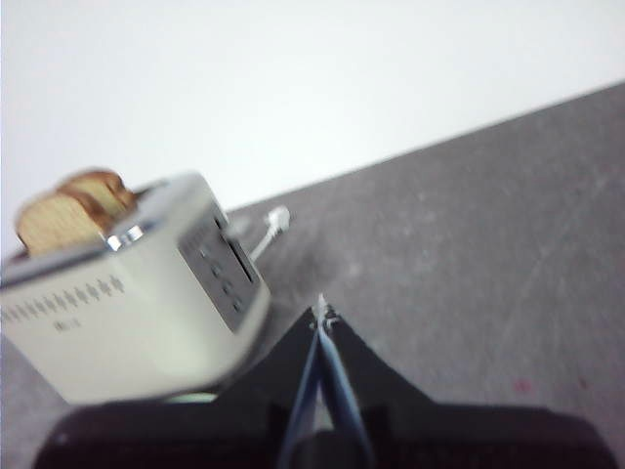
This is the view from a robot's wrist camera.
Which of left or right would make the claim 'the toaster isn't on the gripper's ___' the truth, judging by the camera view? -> right
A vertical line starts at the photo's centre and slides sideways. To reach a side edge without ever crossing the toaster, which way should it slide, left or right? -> right
